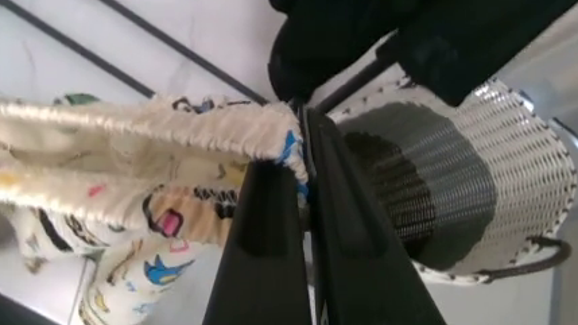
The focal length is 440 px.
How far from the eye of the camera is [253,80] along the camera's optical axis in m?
1.08

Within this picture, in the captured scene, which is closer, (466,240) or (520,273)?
(520,273)

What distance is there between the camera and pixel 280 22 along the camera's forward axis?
3.817ft

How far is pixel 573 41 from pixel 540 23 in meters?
1.10

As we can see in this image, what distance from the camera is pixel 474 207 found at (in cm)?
92.2

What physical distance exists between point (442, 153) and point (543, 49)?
0.59 m

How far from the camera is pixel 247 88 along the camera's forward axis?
3.498 ft

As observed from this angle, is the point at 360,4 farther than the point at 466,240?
No

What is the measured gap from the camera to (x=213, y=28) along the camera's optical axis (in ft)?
3.51

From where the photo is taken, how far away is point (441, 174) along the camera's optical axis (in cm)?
98.4

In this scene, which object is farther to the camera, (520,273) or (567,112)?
(567,112)

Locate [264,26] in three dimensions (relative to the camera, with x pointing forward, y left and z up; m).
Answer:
(1.138, 0.065, 0.361)

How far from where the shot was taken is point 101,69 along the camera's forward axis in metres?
0.92

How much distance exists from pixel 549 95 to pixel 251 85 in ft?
3.14

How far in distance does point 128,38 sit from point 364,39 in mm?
656

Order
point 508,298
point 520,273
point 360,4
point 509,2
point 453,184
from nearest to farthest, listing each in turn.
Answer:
point 509,2 < point 360,4 < point 520,273 < point 453,184 < point 508,298

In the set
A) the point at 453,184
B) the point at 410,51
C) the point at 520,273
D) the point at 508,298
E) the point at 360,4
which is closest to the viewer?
the point at 410,51

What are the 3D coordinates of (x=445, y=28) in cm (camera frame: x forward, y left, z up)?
(33.8, -12.0, 10.3)

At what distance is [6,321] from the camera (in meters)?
0.54

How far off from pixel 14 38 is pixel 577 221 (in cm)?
157.9

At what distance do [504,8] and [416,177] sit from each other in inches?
29.44

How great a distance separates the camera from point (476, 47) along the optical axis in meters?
0.33

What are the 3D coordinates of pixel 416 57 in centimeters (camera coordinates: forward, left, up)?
(36.2, -10.5, 8.7)
